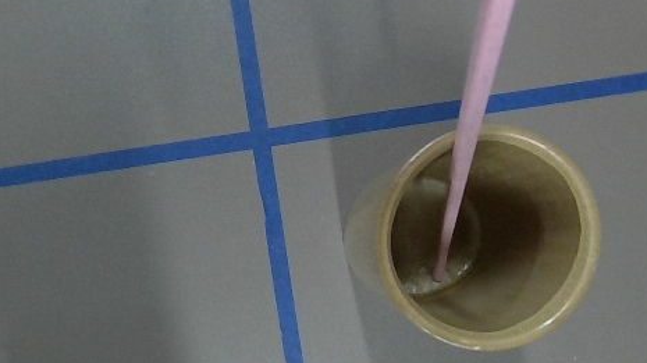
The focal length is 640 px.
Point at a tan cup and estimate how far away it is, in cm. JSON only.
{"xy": [525, 249], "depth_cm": 28.9}
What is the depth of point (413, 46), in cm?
35.4
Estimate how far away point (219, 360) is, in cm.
35.8
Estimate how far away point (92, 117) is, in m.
0.35
